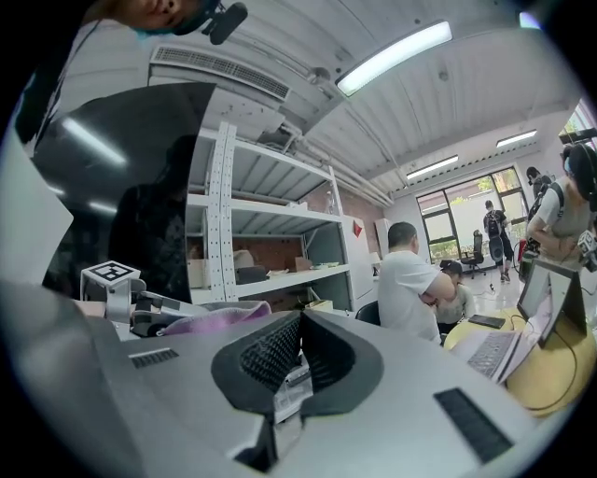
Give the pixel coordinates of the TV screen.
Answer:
(122, 186)

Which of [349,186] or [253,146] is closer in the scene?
[253,146]

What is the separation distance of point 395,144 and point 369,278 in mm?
2659

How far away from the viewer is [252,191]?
1463 millimetres

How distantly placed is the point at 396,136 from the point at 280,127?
7.160 feet

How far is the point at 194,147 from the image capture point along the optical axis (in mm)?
268

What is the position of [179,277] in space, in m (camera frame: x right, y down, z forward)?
(-0.254, 0.078, 0.234)

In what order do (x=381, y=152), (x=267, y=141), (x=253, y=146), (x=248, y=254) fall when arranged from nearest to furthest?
1. (x=253, y=146)
2. (x=248, y=254)
3. (x=267, y=141)
4. (x=381, y=152)

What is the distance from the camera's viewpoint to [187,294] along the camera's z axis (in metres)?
0.24

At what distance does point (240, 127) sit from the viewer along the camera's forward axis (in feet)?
4.20

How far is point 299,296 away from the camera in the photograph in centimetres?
160.8

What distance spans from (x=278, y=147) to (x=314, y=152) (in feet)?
1.76

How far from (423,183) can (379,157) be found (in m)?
2.58

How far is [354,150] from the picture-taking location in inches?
94.51

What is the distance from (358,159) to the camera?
2.66 meters

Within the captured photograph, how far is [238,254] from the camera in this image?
1124 mm

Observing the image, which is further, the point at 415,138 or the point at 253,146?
the point at 415,138

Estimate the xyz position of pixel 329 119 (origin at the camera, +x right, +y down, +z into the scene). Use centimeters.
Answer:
(36.1, -155.6, 148.3)
